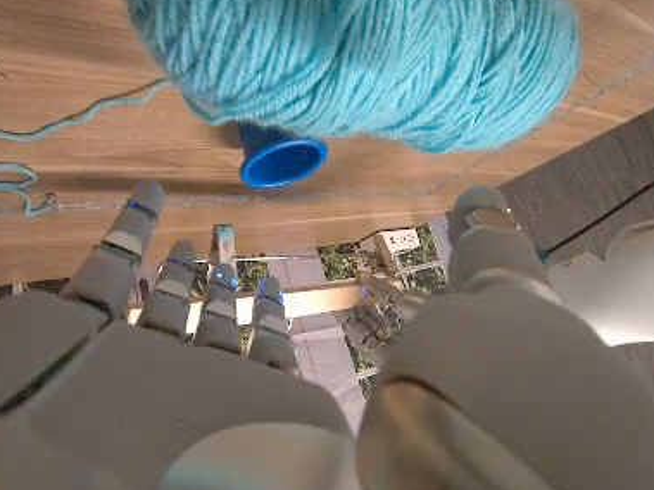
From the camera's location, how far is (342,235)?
873mm

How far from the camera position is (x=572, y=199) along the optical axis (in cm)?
187.4

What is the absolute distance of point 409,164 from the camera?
0.592m

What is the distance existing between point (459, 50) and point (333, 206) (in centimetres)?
48.6

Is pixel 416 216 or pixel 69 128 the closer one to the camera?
pixel 69 128

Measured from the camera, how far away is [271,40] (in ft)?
0.456

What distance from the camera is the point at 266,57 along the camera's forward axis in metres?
0.143

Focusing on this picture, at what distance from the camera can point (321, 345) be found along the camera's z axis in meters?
0.830

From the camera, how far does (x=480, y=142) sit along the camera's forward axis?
0.877ft

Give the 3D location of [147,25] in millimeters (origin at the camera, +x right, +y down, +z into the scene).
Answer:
(-71, -80, 144)

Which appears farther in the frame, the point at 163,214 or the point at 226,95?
the point at 163,214

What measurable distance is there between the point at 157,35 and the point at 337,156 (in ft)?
1.163

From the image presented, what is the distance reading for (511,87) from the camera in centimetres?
22.8

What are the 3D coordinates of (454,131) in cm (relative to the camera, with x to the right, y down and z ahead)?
(7.3, -6.1, 24.2)

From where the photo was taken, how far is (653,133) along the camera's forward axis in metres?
1.710

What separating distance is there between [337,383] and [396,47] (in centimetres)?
74.6

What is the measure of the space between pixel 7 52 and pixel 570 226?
6.841ft

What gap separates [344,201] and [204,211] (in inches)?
9.68

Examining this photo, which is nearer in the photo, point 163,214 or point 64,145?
point 64,145

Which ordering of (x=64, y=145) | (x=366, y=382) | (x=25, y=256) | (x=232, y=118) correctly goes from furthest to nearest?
1. (x=366, y=382)
2. (x=25, y=256)
3. (x=64, y=145)
4. (x=232, y=118)

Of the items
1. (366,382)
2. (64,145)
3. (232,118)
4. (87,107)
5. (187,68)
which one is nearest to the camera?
(187,68)

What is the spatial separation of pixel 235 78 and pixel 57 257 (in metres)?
0.488

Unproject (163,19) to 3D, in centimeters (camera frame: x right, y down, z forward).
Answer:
(-6.0, -7.6, 13.5)
